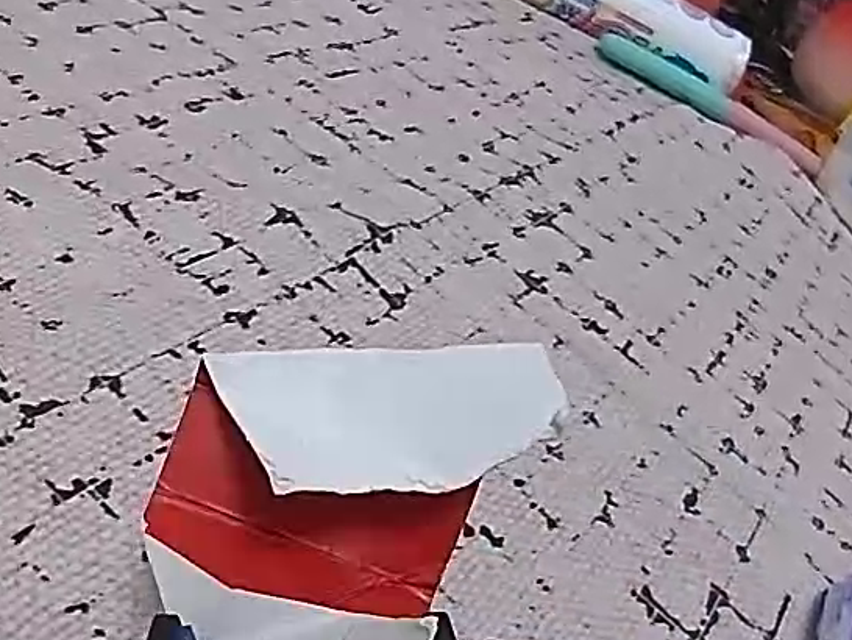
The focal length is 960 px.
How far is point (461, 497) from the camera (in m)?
0.134
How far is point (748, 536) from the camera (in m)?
0.257
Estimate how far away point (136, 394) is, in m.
0.215
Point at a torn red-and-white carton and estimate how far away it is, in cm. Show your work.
Position in the image: (315, 483)
Edge pixels: (153, 494), (430, 602)
Size in pixels = sqrt((430 - 153)^2 + (602 - 494)^2) = 297 px
Actual size: about 4.4 cm
Distance from the camera = focal length * actual size / size in pixels = 960 * 4.4 / 297 = 14.2 cm
